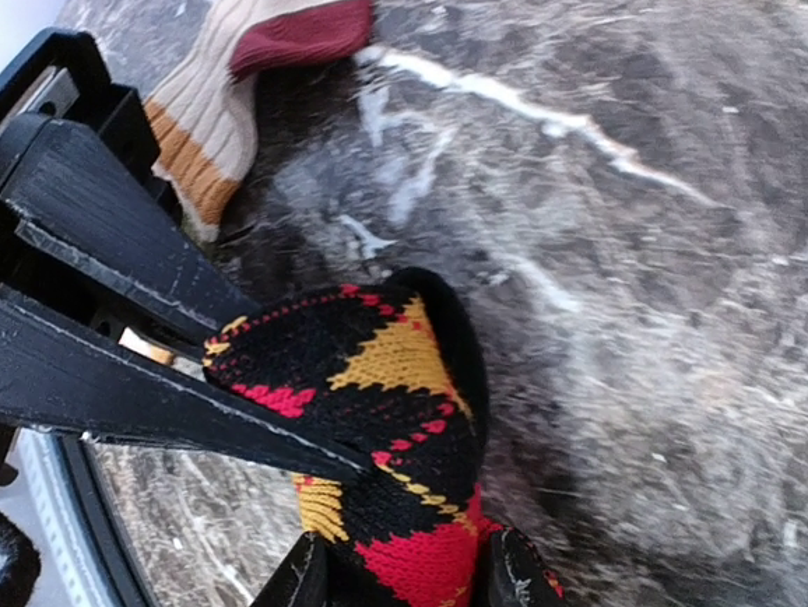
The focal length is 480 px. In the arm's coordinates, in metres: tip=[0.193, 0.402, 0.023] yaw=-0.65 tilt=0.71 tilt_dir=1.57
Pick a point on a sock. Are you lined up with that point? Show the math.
Sock: pixel (259, 27)
Going straight down, the gripper lands at: (408, 563)
Error right in the picture ≈ -0.051 m
Error up in the picture ≈ 0.147 m
Picture right, in the arm's axes = (cos(yaw), sin(yaw)) = (cos(-0.65), sin(-0.65)) = (0.796, -0.605)
Picture up, in the arm's axes = (-sin(yaw), cos(yaw)) = (0.605, 0.796)
Move = error right × picture right + error up × picture up = -0.051 × (0.796, -0.605) + 0.147 × (0.605, 0.796) = (0.048, 0.148) m
Goal = tip + move = (0.193, 0.402) + (0.048, 0.148) = (0.241, 0.550) m
Distance to move = √(0.048² + 0.148²) = 0.156 m
Lined up (within 0.02 m)? 0.156 ≥ 0.02, so no
